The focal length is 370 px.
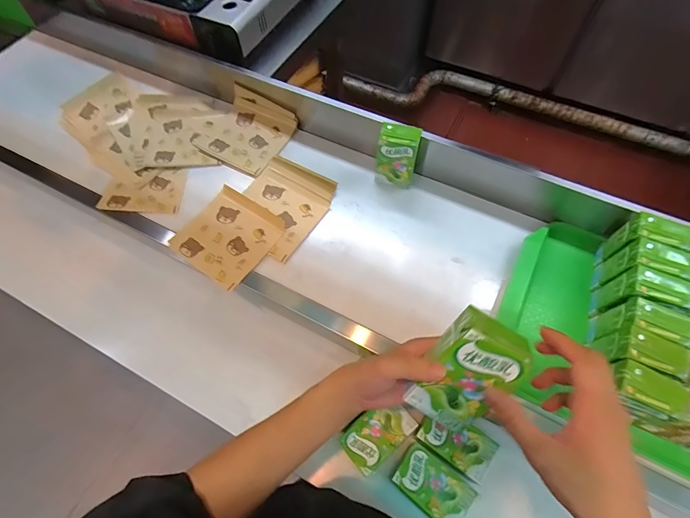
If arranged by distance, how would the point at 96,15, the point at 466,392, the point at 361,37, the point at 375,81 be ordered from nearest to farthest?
1. the point at 466,392
2. the point at 96,15
3. the point at 361,37
4. the point at 375,81

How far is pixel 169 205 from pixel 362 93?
2.668 ft

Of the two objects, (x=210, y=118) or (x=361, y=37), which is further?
(x=361, y=37)

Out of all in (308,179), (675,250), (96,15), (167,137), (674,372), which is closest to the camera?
(674,372)

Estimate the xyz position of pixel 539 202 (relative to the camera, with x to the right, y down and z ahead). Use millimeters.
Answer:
(337, -98, 636)

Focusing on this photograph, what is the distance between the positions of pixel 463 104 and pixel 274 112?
55.67 inches

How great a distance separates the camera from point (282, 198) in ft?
2.172

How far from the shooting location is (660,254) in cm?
47.2

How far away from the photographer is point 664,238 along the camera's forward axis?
1.579 feet

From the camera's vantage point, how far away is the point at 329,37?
0.953 metres

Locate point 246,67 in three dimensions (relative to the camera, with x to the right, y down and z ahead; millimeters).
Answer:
(-205, -397, 760)

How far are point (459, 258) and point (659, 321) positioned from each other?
256mm

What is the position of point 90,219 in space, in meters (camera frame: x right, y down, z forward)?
(-0.787, -0.122, 1.133)

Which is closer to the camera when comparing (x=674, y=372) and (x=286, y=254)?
(x=674, y=372)

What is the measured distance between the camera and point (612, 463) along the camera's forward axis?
0.849ft

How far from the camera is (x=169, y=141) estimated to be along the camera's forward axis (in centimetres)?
73.8

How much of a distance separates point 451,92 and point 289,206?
153.0 cm

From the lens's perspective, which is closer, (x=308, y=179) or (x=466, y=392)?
(x=466, y=392)

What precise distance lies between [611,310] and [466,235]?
221mm

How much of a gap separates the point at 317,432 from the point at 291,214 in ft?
1.227

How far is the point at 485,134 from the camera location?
1.871m

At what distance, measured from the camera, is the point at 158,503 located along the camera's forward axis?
0.314 meters

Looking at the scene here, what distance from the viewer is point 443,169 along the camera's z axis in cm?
67.7
